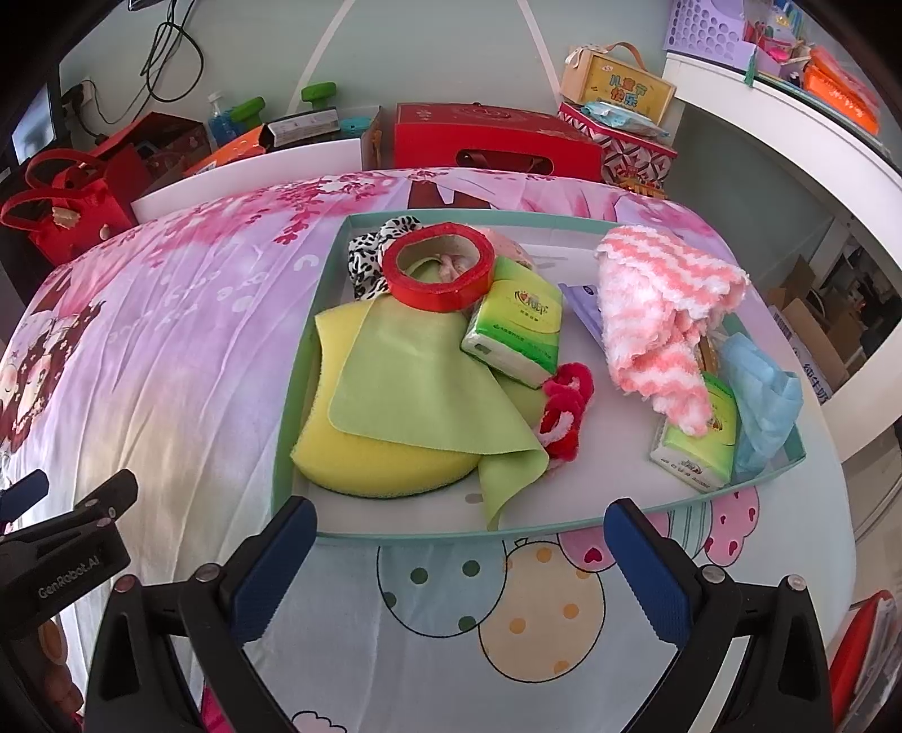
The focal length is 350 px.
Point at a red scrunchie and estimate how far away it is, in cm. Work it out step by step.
Pixel: (567, 409)
Edge pixels: (544, 405), (584, 416)
Apparent size = √((584 − 544)² + (416 − 405)²) = 41 px
Real size ≈ 1.9 cm
Distance from the camera = focal length × real size ÷ apparent size = 350 × 1.9 ÷ 41 = 16.2 cm
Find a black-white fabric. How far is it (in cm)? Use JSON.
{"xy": [367, 257], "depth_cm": 18.8}
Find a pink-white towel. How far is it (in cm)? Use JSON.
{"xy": [660, 316], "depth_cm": 15.5}
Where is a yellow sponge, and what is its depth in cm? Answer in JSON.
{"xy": [367, 457], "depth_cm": 12.9}
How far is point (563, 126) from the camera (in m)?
0.467
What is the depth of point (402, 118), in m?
0.392
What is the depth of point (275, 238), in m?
0.261
